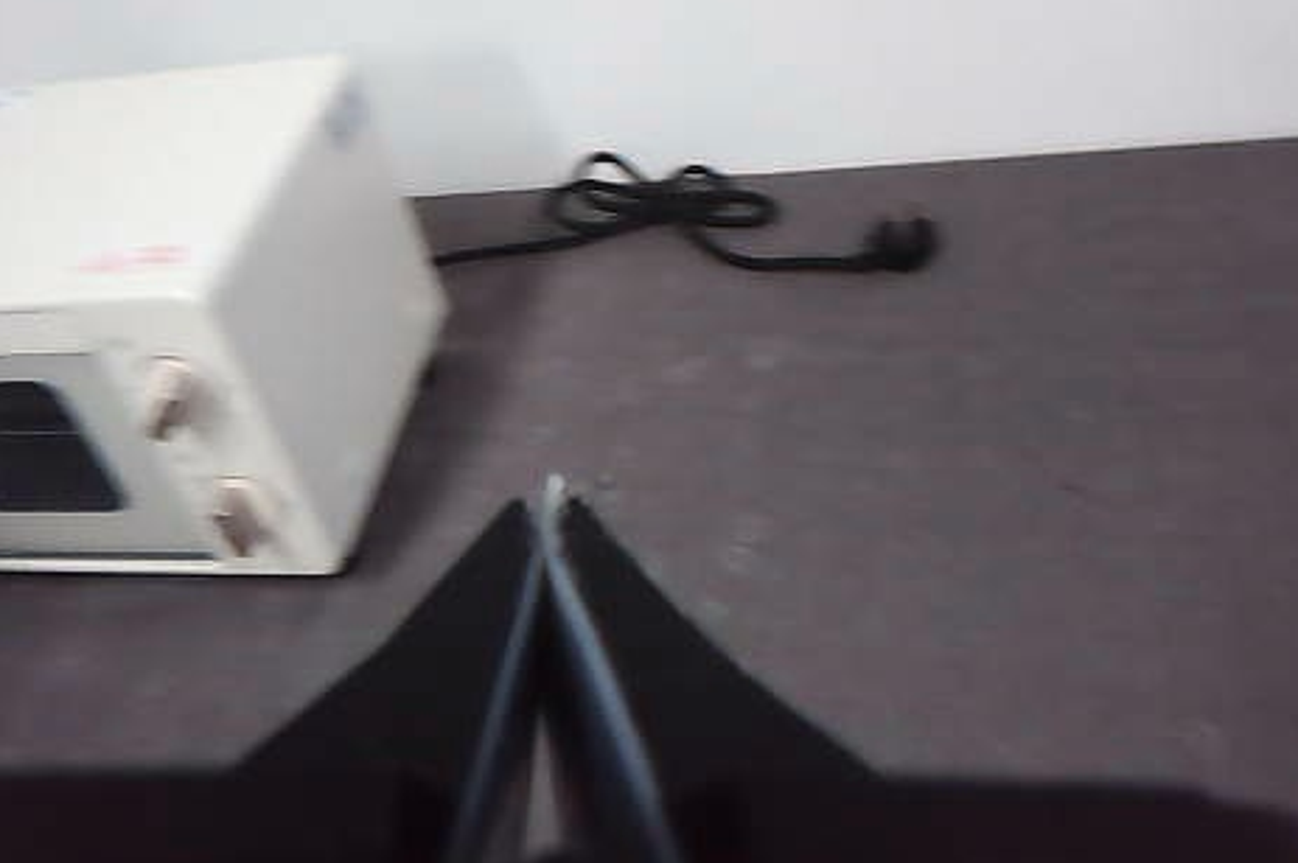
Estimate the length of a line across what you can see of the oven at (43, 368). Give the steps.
True size ~ 26.0 cm
Opposite edges: (16, 93), (64, 569)
Size in pixels = sqrt((64 - 16)**2 + (569 - 93)**2) = 478 px
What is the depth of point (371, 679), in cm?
9.1
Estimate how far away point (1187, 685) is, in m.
0.51
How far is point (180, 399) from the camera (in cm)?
54.4
